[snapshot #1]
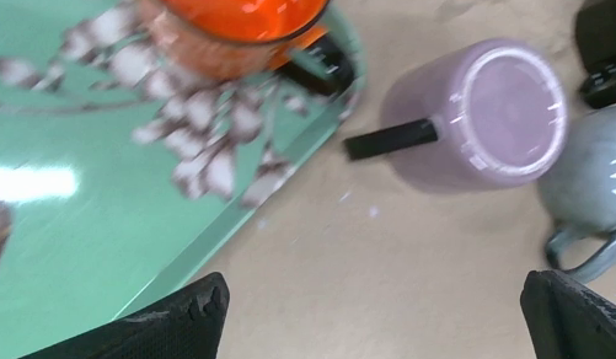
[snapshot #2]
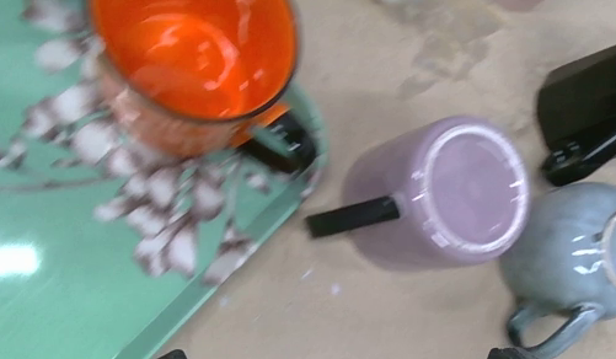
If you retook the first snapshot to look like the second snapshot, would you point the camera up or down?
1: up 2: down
1
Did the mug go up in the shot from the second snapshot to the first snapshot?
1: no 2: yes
2
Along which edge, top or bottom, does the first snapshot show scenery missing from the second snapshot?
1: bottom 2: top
1
